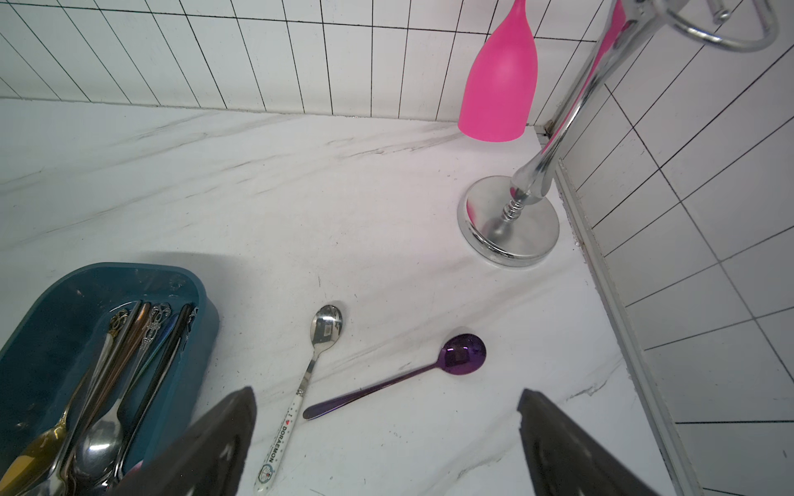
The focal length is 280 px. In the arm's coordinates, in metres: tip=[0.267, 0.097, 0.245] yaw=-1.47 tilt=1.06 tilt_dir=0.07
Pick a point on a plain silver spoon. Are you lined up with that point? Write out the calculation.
Plain silver spoon: at (326, 324)
Where the gripper would land, going straight down: (375, 434)
Offset right in the image ~ -0.059 m
Offset up in the image ~ 0.098 m
Image right, in the arm's axes = (cos(yaw), sin(yaw)) = (cos(-1.47), sin(-1.47)) = (0.101, -0.995)
Image up, in the arm's axes = (-sin(yaw), cos(yaw)) = (0.995, 0.101)
Move = offset right * image right + offset up * image up = -0.059 * (0.101, -0.995) + 0.098 * (0.995, 0.101) = (0.092, 0.069) m
Target = tip + move = (0.267, 0.097) + (0.092, 0.069) = (0.359, 0.166) m
Length of the move = sqrt(0.092**2 + 0.069**2) = 0.115 m
Lined up (within 0.02 m)? 0.115 >= 0.02, so no
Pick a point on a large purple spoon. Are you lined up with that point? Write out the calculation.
Large purple spoon: at (461, 357)
Where the gripper would land, going straight down: (375, 434)
Offset right in the image ~ 0.093 m
Offset up in the image ~ 0.068 m
Image right, in the arm's axes = (cos(yaw), sin(yaw)) = (cos(-1.47), sin(-1.47)) = (0.101, -0.995)
Image up, in the arm's axes = (-sin(yaw), cos(yaw)) = (0.995, 0.101)
Move = offset right * image right + offset up * image up = 0.093 * (0.101, -0.995) + 0.068 * (0.995, 0.101) = (0.077, -0.086) m
Target = tip + move = (0.267, 0.097) + (0.077, -0.086) = (0.344, 0.011) m
Length of the move = sqrt(0.077**2 + (-0.086)**2) = 0.115 m
Lined up (within 0.02 m)? 0.115 >= 0.02, so no
